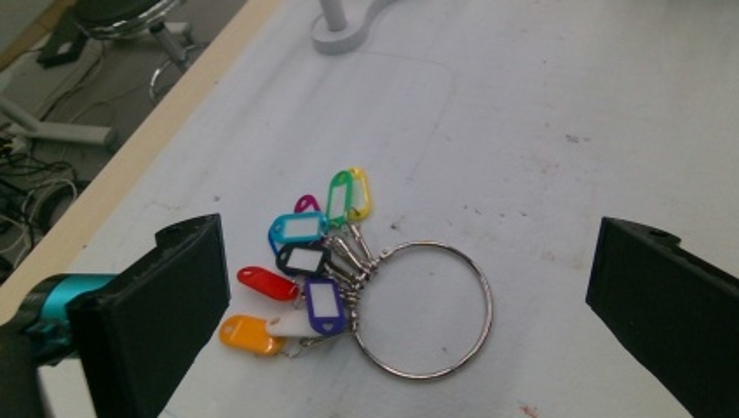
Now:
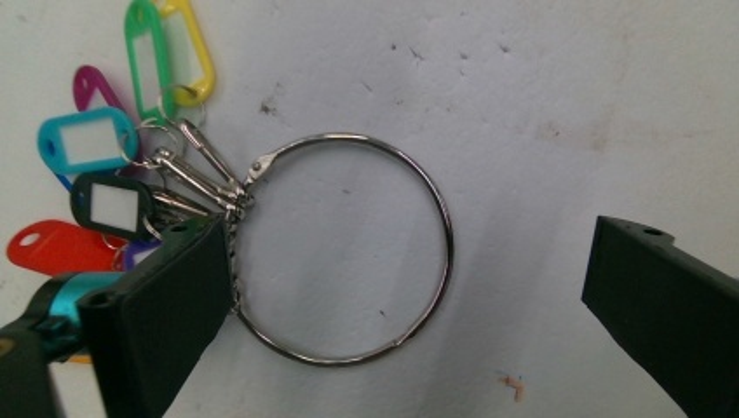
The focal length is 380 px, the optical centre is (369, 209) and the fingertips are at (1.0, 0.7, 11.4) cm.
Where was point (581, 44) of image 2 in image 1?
[564, 217]
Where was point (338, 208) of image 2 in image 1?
[425, 282]
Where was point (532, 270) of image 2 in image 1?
[541, 333]
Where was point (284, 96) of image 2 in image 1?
[405, 222]
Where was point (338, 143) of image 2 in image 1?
[430, 248]
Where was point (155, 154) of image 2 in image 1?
[333, 237]
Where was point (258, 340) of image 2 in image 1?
[362, 356]
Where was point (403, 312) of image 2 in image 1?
[457, 350]
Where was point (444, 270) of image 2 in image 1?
[485, 325]
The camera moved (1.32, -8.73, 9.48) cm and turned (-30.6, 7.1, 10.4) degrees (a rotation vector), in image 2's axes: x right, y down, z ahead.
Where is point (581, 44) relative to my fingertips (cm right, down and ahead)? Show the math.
In image 1: (564, 217)
Lens distortion: small
Without the rotation = (564, 217) rotated by (30.6, -7.1, -10.4) degrees = (512, -36)
Shift in y = -36 - 44 = -80 px
Pixels from centre = -36 - 209 = -245 px
Depth = (focal length × move down - pixels from centre × move ahead) / shift = (380 × (-8.73) - (-245) × 9.48) / (-80) = (-3317.4 - (-2322.6)) / (-80) = -994.8 / (-80) = 12.4 cm
Right of the camera = (x - centre x) × depth / focal length = (581 - 369) × 12.4 / 380 = 6.9 cm
Down from the camera = (y - centre y) × depth / focal length = (44 - 209) × 12.4 / 380 = -5.4 cm
Offset = (right, down, depth) - fingertips = (6.9, -5.4, 12.4) - (1.0, 0.7, 11.4) = (5.9, -6.1, 1.0) cm
Between the fingers? no
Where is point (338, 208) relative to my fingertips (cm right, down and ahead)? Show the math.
In image 1: (425, 282)
Lens distortion: small
Without the rotation = (425, 282) rotated by (30.6, -7.1, -10.4) degrees = (372, 66)
Shift in y = 66 - 208 = -142 px
Pixels from centre = 66 - 209 = -143 px
Depth = (focal length × move down - pixels from centre × move ahead) / shift = (380 × (-8.73) - (-143) × 9.48) / (-142) = (-3317.4 - (-1355.64)) / (-142) = -1961.76 / (-142) = 13.8 cm
Right of the camera = (x - centre x) × depth / focal length = (338 - 369) × 13.8 / 380 = -1.1 cm
Down from the camera = (y - centre y) × depth / focal length = (208 - 209) × 13.8 / 380 = 0.0 cm
Offset = (right, down, depth) - fingertips = (-1.1, 0.0, 13.8) - (1.0, 0.7, 11.4) = (-2.1, -0.7, 2.4) cm
Between the fingers? no
